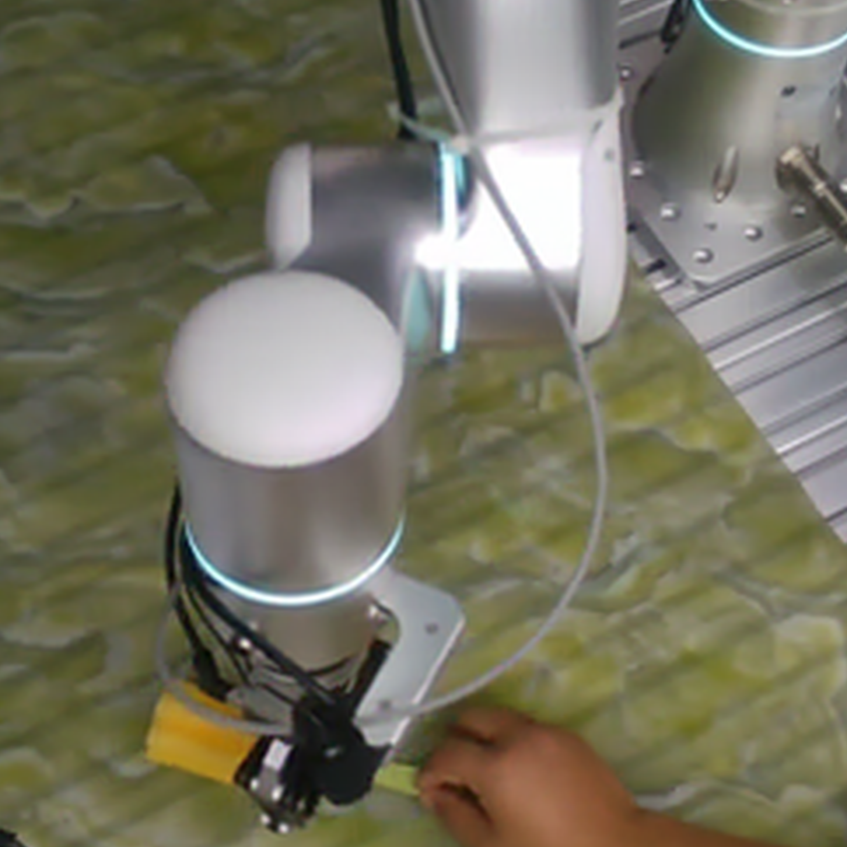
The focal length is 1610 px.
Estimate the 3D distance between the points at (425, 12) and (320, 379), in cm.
19.4
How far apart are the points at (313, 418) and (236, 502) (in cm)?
6.7
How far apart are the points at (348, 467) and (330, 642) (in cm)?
14.1
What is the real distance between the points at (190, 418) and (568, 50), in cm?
22.9
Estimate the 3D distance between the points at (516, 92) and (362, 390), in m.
0.168
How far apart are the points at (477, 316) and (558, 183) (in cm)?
7.0
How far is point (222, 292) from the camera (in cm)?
61.0
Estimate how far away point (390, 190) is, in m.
0.708
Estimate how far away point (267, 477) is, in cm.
62.4
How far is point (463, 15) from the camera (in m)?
0.679
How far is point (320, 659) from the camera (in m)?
0.756
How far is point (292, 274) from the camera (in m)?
0.613
